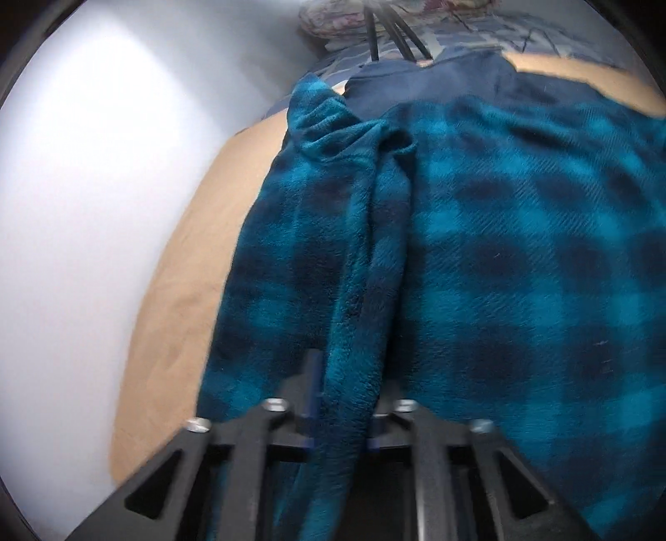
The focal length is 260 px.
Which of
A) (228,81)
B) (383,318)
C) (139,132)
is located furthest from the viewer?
(228,81)

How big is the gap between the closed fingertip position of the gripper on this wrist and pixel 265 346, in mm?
46

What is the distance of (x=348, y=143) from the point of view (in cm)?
18.0

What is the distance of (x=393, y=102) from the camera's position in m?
0.227

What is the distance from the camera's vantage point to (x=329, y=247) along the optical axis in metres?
0.149

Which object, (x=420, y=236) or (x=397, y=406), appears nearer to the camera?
(x=397, y=406)

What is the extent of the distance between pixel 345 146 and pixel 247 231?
0.101 metres

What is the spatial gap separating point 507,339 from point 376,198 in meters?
0.110

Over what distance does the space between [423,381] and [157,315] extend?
1.157ft

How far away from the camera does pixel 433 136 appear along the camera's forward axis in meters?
0.178

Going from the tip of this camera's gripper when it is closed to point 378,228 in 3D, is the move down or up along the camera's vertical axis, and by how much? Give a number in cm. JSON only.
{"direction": "up", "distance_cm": 7.2}

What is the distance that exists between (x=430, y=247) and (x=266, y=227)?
0.374 ft

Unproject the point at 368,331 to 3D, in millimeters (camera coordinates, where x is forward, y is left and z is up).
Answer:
(117, -16, -19)

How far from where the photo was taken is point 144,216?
0.323 m

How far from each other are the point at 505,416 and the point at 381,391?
6.4 centimetres

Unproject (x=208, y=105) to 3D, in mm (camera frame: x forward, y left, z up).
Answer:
(380, 257, 378)

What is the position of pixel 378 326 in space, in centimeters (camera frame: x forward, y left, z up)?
(11.8, -2.0, -1.7)

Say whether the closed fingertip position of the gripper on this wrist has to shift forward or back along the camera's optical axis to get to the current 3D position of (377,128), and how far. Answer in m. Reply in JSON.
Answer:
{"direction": "forward", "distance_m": 0.047}

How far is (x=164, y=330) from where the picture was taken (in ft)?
0.956

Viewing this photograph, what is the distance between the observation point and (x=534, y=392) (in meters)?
0.087

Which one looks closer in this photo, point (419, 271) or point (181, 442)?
point (181, 442)

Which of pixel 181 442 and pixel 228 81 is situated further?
pixel 228 81

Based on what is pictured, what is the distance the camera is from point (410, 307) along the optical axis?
0.131m

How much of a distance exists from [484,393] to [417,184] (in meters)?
0.137

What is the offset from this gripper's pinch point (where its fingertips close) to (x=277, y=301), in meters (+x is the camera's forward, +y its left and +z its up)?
(0.026, 0.036, 0.030)

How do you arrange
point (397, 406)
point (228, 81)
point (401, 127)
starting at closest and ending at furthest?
point (397, 406) → point (401, 127) → point (228, 81)

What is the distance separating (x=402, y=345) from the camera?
0.123 meters
